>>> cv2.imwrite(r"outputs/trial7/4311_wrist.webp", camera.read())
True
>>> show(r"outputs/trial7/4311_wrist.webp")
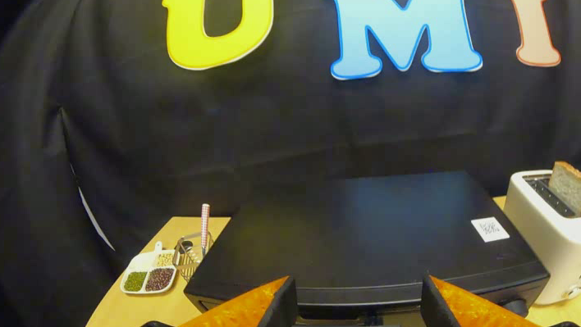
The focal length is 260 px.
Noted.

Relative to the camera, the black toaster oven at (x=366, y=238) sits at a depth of 23 centimetres.
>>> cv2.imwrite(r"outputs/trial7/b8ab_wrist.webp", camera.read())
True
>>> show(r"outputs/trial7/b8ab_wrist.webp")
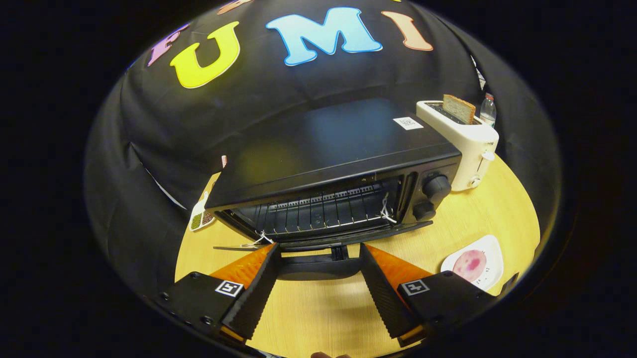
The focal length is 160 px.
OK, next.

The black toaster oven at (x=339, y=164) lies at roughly 16 centimetres from the camera.
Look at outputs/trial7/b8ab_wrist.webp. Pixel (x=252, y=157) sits 23 centimetres from the camera.
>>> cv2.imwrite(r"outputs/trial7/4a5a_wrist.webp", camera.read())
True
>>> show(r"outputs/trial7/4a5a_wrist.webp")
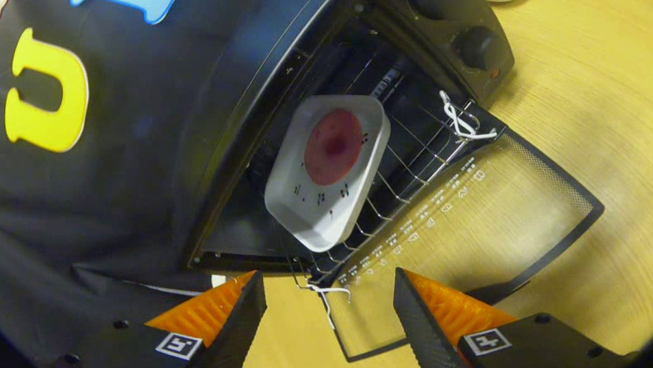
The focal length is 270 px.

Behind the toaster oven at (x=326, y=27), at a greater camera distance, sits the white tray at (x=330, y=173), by 16 centimetres.
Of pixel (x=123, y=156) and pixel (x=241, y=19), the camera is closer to pixel (x=241, y=19).
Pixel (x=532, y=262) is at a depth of 14 centimetres.
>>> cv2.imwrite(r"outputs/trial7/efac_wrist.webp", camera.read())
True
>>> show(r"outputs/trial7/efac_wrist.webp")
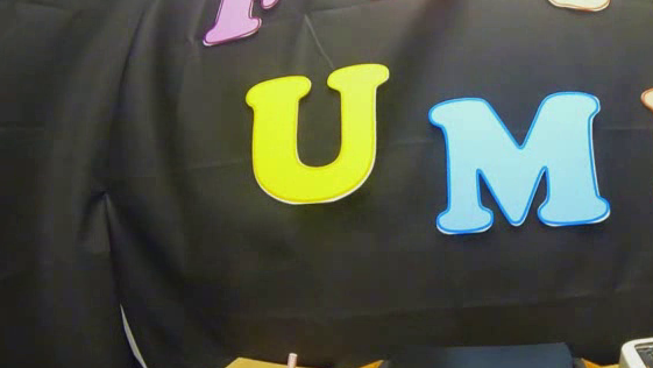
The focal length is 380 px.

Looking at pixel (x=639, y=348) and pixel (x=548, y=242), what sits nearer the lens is pixel (x=639, y=348).
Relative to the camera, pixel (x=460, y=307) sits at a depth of 65 centimetres.
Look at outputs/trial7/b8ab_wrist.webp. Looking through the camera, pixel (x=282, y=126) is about 29 centimetres away.
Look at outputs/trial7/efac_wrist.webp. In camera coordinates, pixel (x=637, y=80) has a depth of 55 centimetres.
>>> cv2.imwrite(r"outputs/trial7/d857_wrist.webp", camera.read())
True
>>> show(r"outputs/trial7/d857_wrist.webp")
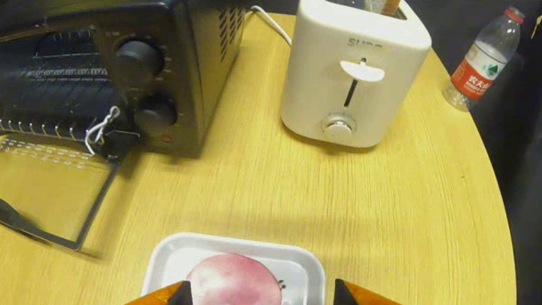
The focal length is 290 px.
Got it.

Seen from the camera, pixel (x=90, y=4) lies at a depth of 16 centimetres.
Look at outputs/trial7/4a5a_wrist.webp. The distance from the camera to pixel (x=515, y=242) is 16 centimetres.
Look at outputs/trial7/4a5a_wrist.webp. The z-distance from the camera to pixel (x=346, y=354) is 23 centimetres.
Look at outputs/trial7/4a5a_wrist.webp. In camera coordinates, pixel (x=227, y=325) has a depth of 9 centimetres.
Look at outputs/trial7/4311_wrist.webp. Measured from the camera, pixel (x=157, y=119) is 61 centimetres away.
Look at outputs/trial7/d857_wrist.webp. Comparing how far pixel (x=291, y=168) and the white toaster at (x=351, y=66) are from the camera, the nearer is the white toaster at (x=351, y=66).
